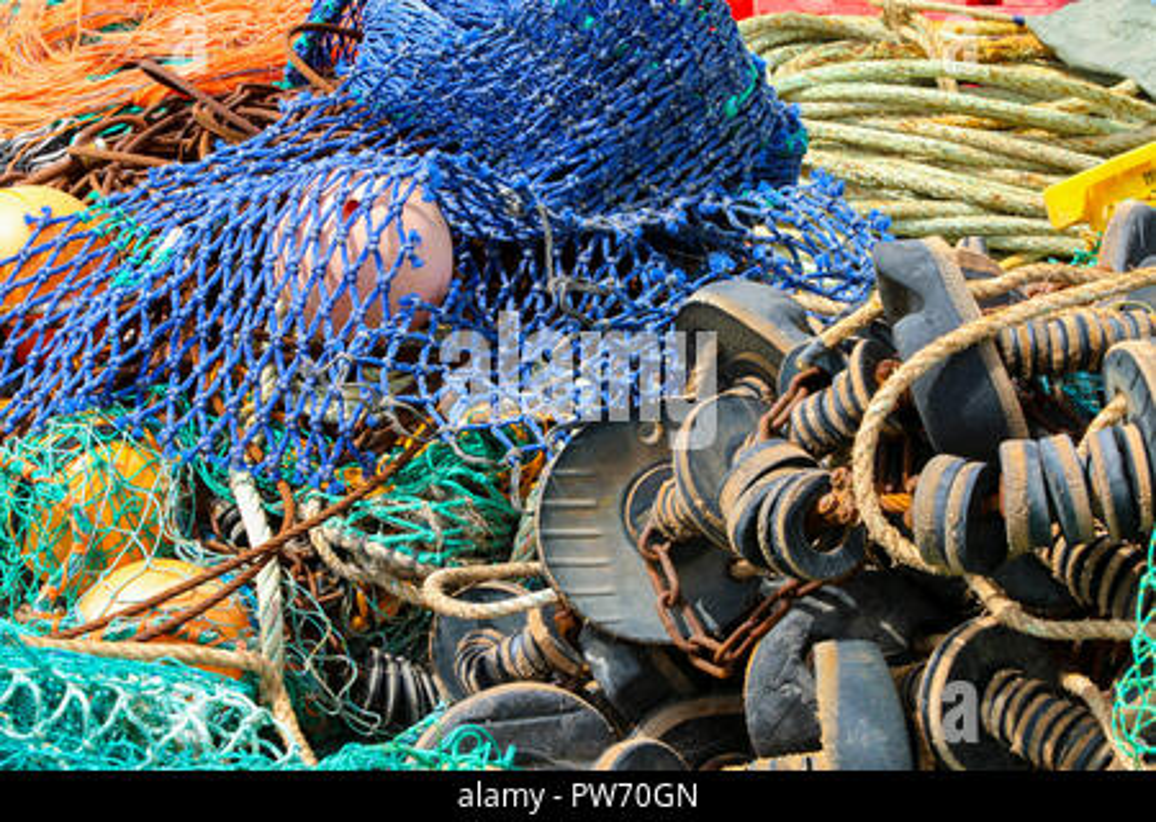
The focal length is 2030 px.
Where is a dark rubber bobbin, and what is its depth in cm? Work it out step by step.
Location: (610, 545)
Endpoints: (558, 453), (707, 625)
Apparent size = √((707 - 558)² + (625 - 453)²) = 228 px
Real size ≈ 31.6 cm
Distance from the camera = focal length · real size / apparent size = 2030 · 31.6 / 228 = 281.4 cm
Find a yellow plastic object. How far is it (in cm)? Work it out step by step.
Location: (163, 581)
Endpoints: (96, 584), (253, 630)
Apparent size = √((253 - 96)² + (630 - 584)²) = 164 px
Real size ≈ 24.0 cm
Distance from the camera = focal length · real size / apparent size = 2030 · 24.0 / 164 = 297.1 cm
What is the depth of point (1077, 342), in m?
2.448
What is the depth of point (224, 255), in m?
3.122
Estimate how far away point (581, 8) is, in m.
3.082
